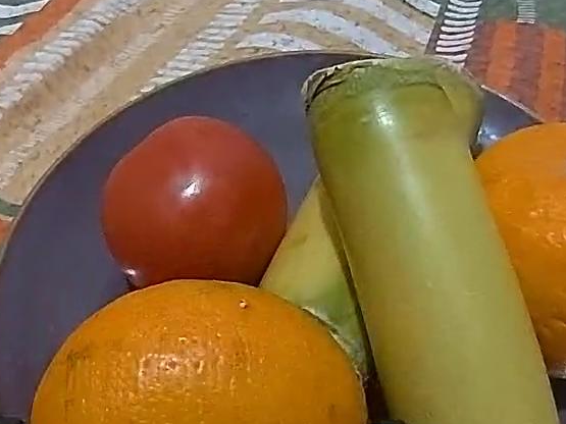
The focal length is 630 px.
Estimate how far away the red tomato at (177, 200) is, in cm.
16.2
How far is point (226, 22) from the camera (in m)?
0.27
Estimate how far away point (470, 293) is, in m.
0.11
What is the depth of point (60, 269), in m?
0.18
